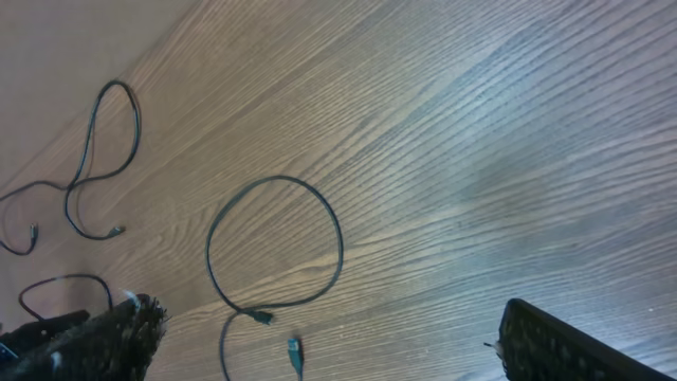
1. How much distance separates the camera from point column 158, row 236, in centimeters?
51.9 cm
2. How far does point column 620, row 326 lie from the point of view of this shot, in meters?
0.291 m
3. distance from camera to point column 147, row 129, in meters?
0.513 m
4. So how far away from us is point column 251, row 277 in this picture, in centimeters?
45.1 cm
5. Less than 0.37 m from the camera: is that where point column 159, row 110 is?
No
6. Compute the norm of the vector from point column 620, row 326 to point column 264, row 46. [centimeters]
45.9 cm
